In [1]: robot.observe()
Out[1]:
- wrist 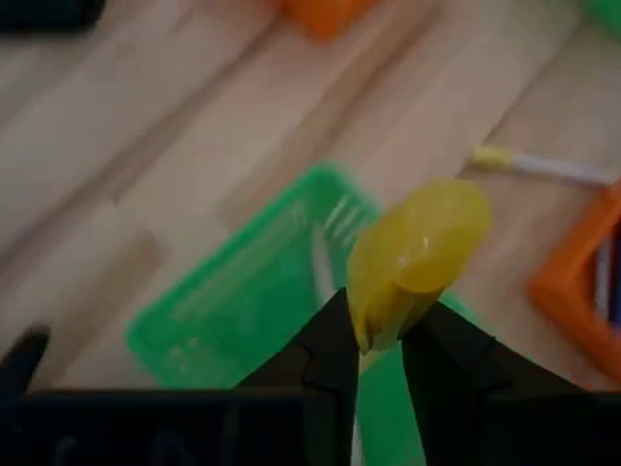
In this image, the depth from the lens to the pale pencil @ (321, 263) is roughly 22.6cm.
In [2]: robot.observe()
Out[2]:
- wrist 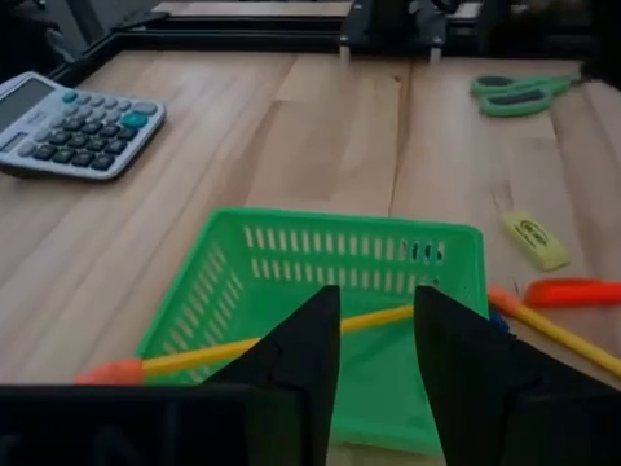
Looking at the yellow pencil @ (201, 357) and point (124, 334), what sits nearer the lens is the yellow pencil @ (201, 357).
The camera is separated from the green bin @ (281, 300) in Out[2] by 26.1cm.
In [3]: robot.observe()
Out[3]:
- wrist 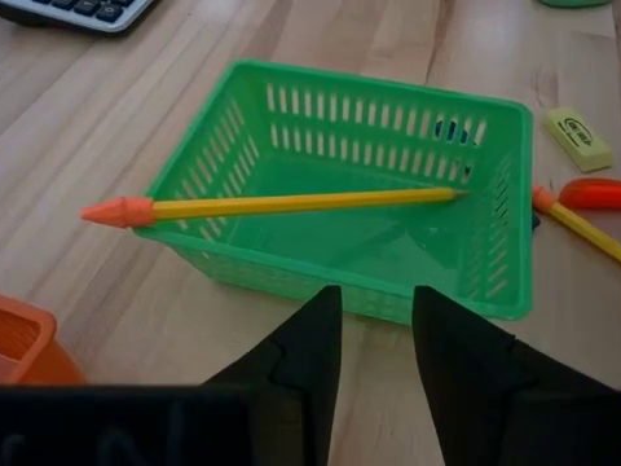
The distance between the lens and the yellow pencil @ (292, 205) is 19.3cm.
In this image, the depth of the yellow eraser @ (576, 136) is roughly 24.9cm.
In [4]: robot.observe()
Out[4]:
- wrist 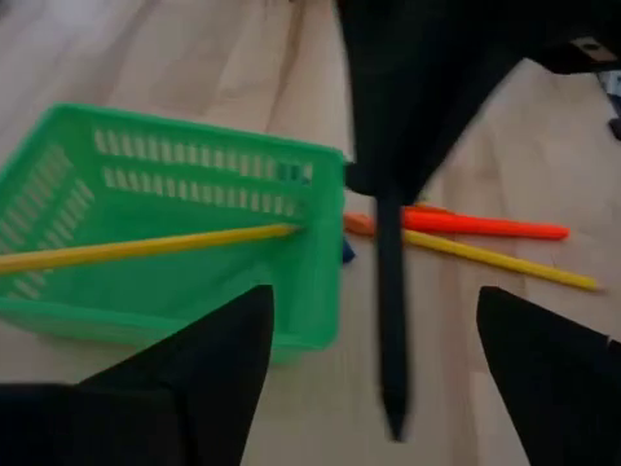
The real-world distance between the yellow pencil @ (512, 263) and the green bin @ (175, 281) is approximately 20.6cm.
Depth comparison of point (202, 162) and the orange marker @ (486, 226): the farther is the orange marker @ (486, 226).
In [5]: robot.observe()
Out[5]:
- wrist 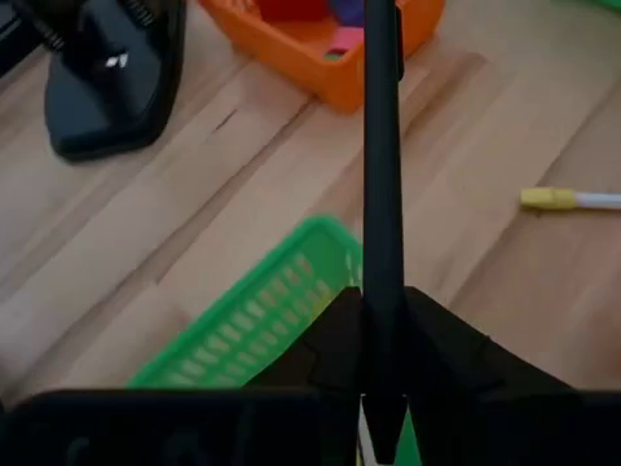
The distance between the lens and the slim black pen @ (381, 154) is 9.9cm.
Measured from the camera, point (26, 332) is 25.2cm away.
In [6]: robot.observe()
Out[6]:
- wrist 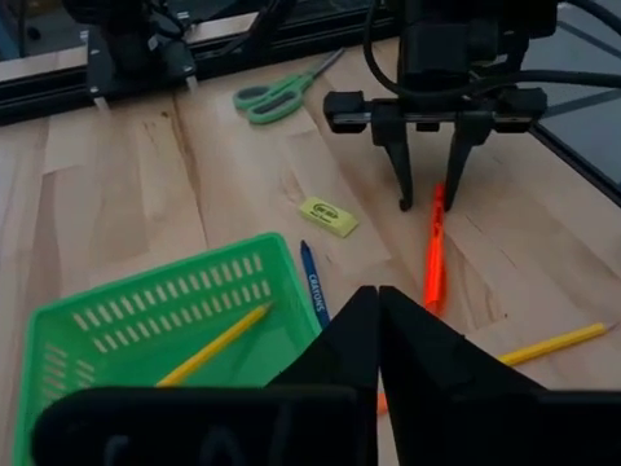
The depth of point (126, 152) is 45.2cm.
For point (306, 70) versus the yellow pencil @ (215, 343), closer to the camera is the yellow pencil @ (215, 343).
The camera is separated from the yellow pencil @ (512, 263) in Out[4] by 26.2cm.
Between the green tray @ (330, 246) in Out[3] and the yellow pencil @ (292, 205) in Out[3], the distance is 3.9cm.
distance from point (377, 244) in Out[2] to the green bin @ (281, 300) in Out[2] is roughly 7.1cm
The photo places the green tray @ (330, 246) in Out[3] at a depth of 22.1cm.
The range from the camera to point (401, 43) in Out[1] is 25.5cm.
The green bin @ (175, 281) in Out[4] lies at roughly 23.2cm from the camera.
